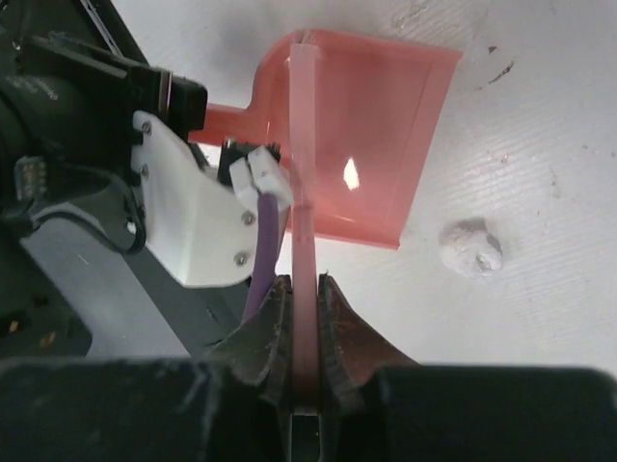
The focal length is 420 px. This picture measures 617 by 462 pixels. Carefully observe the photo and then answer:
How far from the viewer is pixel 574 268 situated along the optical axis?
0.295 m

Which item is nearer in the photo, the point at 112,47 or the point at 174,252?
the point at 174,252

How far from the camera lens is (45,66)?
0.627ft

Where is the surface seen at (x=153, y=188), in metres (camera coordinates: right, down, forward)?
(-0.069, -0.019, 0.183)

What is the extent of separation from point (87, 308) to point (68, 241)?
0.309ft

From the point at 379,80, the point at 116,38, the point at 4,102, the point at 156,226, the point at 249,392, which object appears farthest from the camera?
the point at 116,38

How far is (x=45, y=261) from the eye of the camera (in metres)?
0.502

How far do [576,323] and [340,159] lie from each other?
0.218 m

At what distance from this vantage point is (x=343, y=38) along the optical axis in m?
0.278

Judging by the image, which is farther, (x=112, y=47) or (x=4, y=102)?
(x=112, y=47)

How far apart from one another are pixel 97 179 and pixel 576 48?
0.273 meters

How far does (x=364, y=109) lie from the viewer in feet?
0.961

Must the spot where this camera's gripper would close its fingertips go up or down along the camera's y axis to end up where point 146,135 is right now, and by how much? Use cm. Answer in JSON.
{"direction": "up", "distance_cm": 6.0}

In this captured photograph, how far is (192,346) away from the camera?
47.5 centimetres

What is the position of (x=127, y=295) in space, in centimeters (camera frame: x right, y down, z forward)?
(-20.9, 7.3, 47.6)

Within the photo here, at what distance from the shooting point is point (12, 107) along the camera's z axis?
0.152 meters

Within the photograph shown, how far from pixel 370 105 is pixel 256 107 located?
8.0cm

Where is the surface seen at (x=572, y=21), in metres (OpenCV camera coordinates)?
(0.152, -0.121, 0.239)

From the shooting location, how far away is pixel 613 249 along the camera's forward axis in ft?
0.924

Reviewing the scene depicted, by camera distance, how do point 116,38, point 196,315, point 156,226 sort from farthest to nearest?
point 196,315
point 116,38
point 156,226

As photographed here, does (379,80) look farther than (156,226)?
Yes

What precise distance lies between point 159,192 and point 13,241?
6.7 centimetres

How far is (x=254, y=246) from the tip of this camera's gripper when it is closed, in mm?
39

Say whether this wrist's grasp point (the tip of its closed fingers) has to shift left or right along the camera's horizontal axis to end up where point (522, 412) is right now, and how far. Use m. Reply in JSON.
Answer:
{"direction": "right", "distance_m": 0.018}

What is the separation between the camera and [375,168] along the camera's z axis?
12.18 inches

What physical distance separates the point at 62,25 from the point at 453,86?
0.332 meters

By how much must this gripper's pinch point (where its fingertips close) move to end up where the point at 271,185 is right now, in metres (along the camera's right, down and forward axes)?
(-0.012, -0.035, 0.007)
